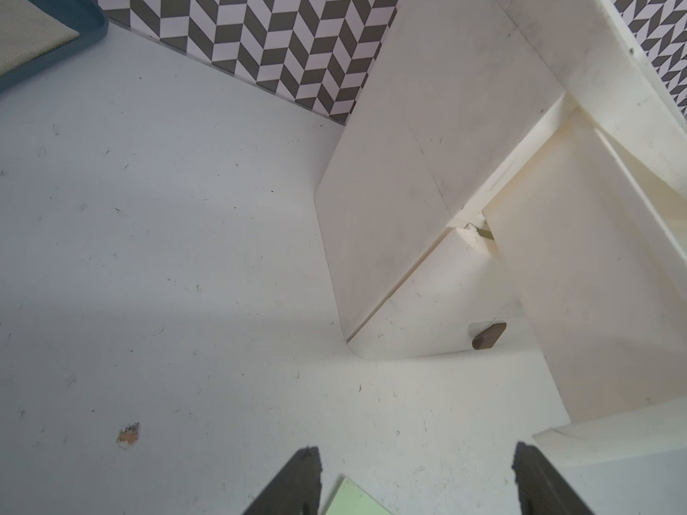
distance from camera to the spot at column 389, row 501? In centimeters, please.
22.7cm
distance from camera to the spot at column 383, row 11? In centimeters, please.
40.6cm
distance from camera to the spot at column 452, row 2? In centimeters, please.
18.1cm
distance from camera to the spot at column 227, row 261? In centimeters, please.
28.2cm
